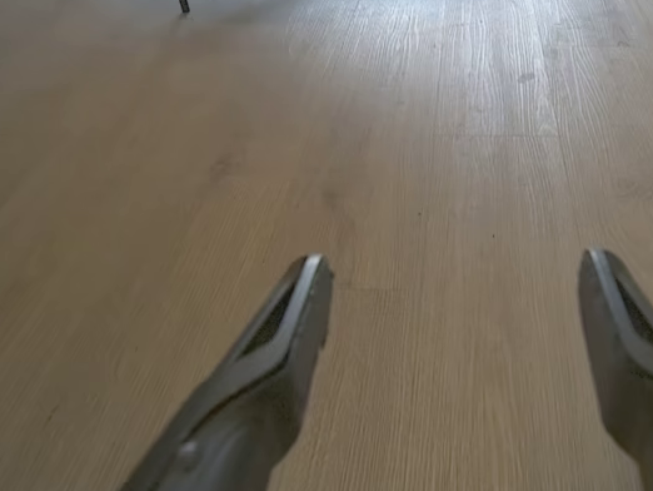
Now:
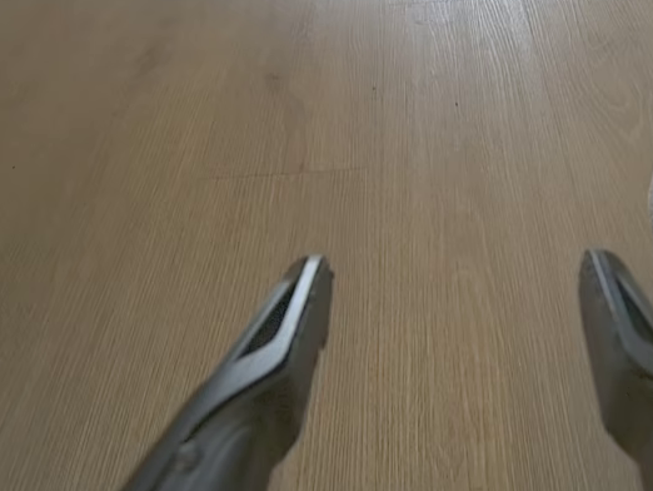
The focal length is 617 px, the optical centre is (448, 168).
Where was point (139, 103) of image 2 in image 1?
[207, 208]
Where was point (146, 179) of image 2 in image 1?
[208, 283]
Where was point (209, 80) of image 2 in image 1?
[271, 192]
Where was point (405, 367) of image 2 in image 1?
out of view
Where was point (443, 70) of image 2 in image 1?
[484, 203]
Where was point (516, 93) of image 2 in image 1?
[549, 232]
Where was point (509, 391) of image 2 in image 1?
out of view
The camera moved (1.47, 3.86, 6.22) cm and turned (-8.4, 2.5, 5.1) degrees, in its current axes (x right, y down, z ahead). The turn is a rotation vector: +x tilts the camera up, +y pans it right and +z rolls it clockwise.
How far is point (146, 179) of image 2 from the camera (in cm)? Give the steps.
Same point in image 1: (208, 283)
Lens distortion: small
Corrected for the turn = (208, 283) rotated by (8.4, -2.5, -5.1) degrees = (189, 214)
Disparity in x = 189 - 146 = 43 px
Pixels from centre = 189 - 448 = -259 px
Depth = (focal length * move right - pixels from centre * move ahead) / disparity = (617 * 1.47 - (-259) * 6.22) / 43 = (906.99 - (-1610.98)) / 43 = 2517.97 / 43 = 58.6 cm
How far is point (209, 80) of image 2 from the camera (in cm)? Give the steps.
Same point in image 1: (271, 192)
Lens distortion: small
Corrected for the turn = (271, 192) rotated by (8.4, -2.5, -5.1) degrees = (240, 118)
Disparity in y = 118 - 80 = 38 px
Pixels from centre = 118 - 168 = -50 px
Depth = (focal length * move down - pixels from centre * move ahead) / disparity = (617 * 3.86 - (-50) * 6.22) / 38 = (2381.62 - (-311)) / 38 = 2692.62 / 38 = 70.9 cm
